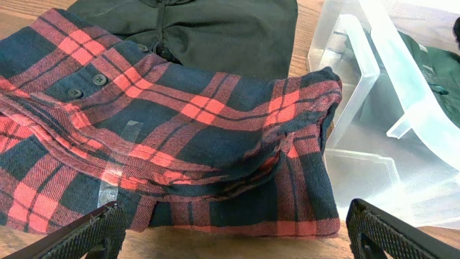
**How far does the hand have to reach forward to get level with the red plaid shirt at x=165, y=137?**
3.7 inches.

